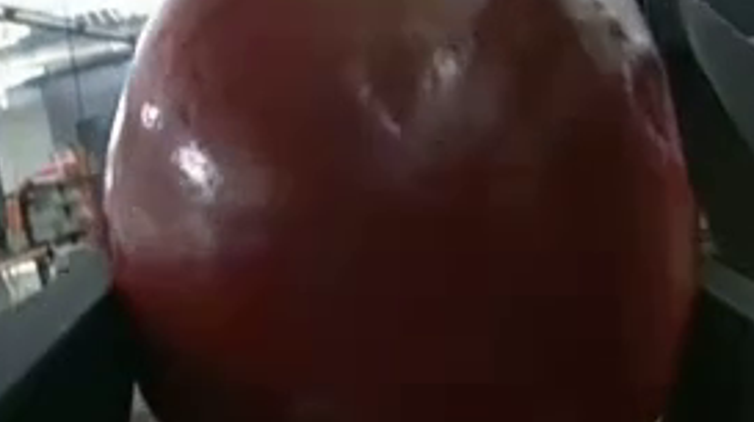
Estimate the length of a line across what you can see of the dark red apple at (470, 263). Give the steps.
Physical size ≈ 5.9 cm
Edge pixels: (114, 263), (694, 263)
Size in pixels = 694 - 114 = 580 px
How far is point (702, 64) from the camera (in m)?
0.13
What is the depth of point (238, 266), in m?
0.08
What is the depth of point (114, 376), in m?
0.09
